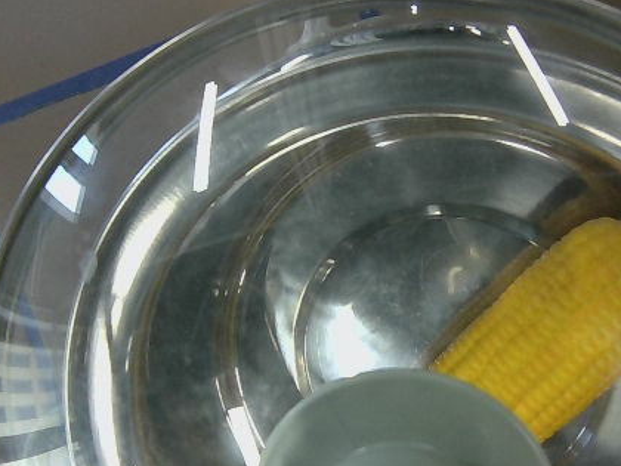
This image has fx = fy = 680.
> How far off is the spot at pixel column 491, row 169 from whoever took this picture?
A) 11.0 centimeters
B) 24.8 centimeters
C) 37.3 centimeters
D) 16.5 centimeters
B)
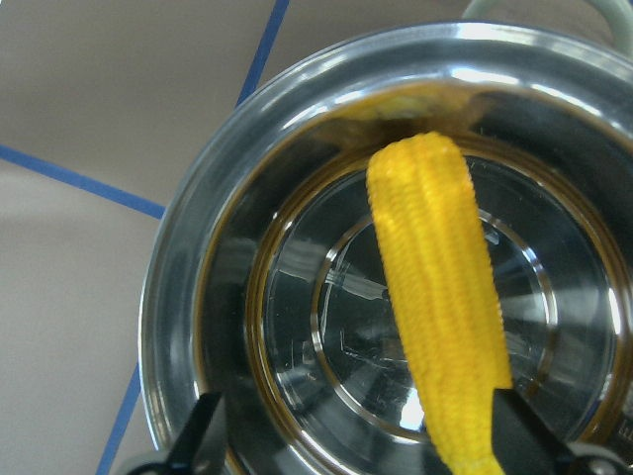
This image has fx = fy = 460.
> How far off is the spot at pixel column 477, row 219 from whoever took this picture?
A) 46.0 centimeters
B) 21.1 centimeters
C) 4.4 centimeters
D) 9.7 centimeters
B)
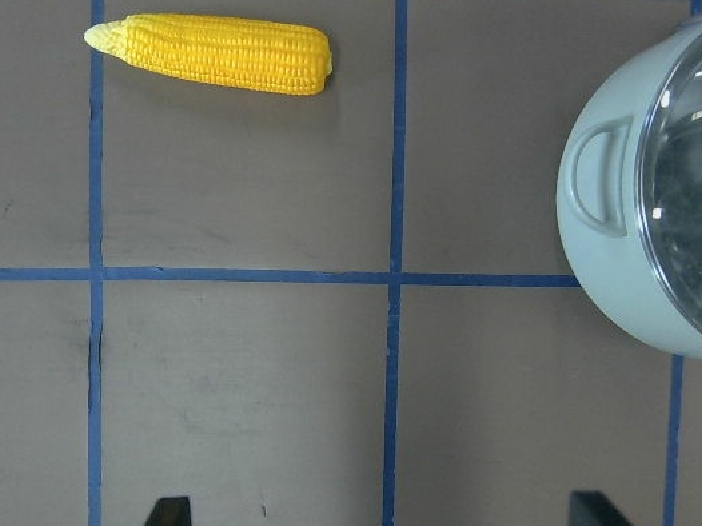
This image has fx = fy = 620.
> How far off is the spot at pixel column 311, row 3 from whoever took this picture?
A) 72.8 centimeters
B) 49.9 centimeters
B)
